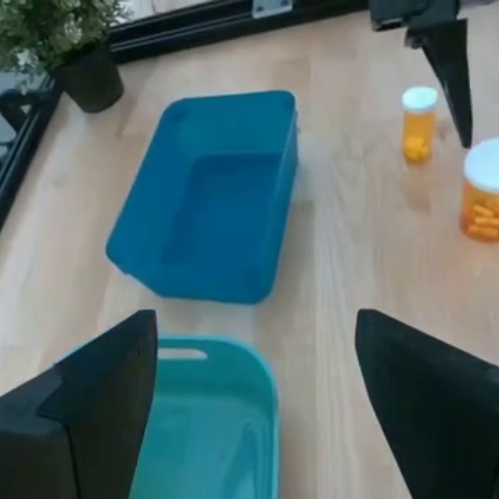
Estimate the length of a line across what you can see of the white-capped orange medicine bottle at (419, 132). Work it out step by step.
Real span ≈ 6.5 cm
Edges: (419, 86), (419, 162)
Span in the image = 162 - 86 = 76 px
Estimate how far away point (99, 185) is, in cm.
49.7
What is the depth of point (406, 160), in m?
0.39
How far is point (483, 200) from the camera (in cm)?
29.8
